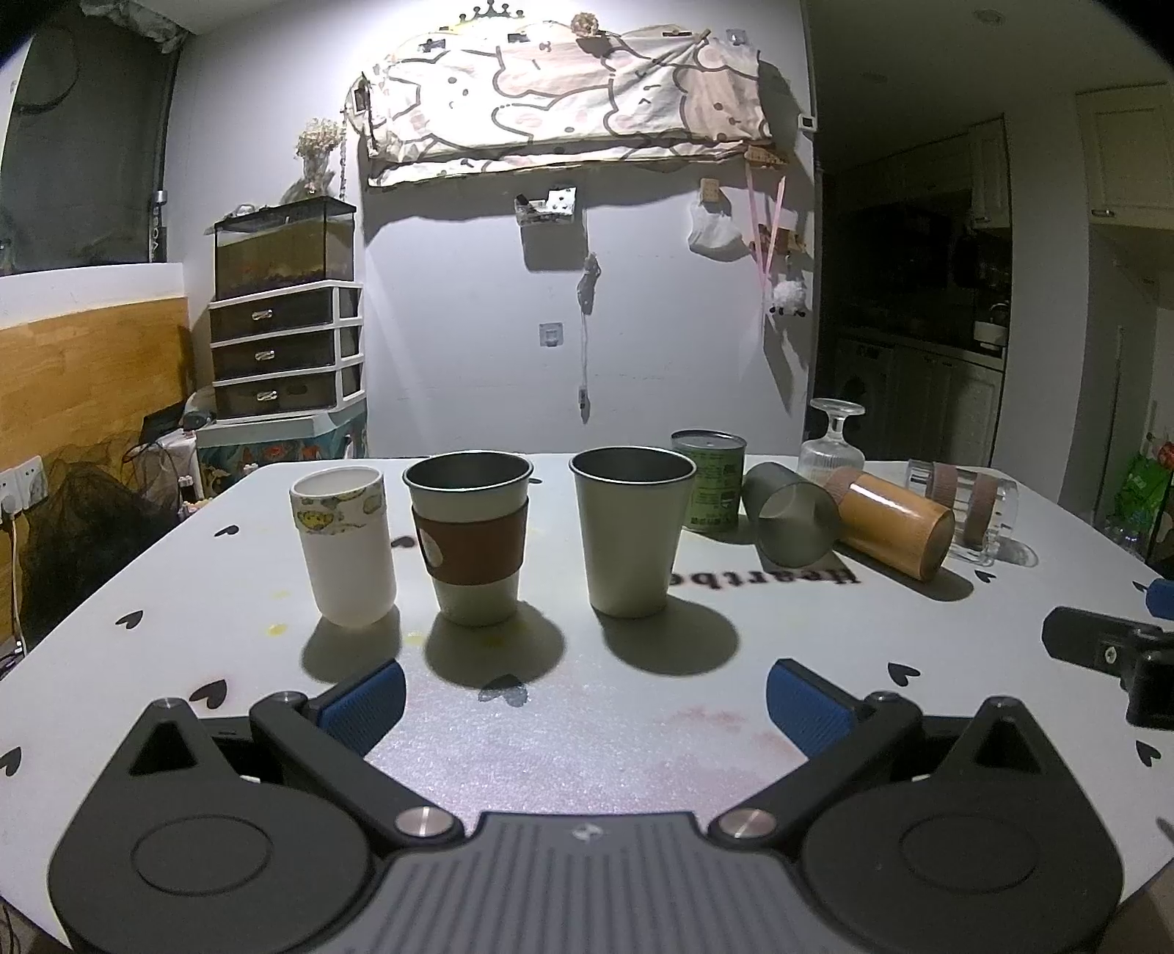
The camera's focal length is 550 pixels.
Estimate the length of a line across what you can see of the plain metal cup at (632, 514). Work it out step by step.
Actual size ≈ 12.6 cm
Edges: (632, 446), (632, 618)
Size in the image = 618 − 446 = 172 px
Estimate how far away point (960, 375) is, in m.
1.93
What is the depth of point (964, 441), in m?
1.95
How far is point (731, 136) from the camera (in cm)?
101.2
